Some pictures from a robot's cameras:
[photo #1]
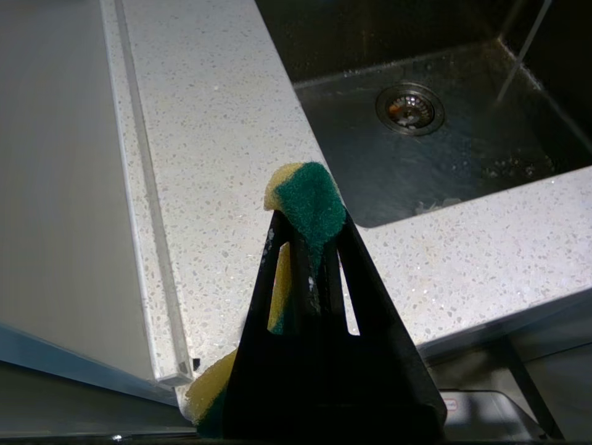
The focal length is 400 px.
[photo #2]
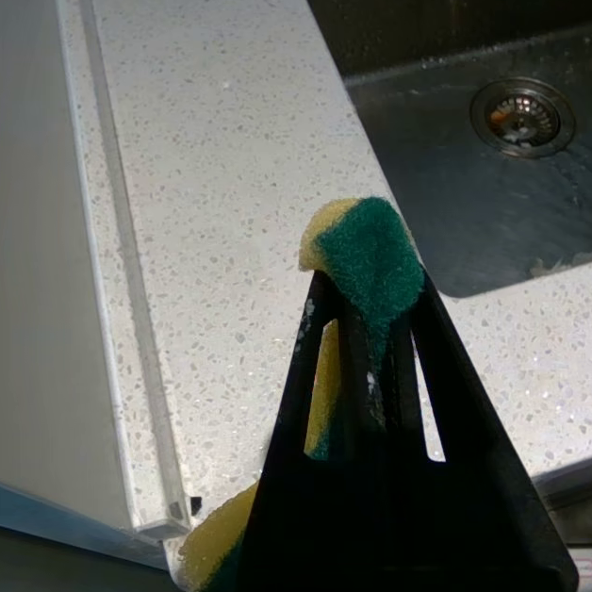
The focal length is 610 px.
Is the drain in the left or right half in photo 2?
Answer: right
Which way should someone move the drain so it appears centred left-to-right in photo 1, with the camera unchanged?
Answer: left
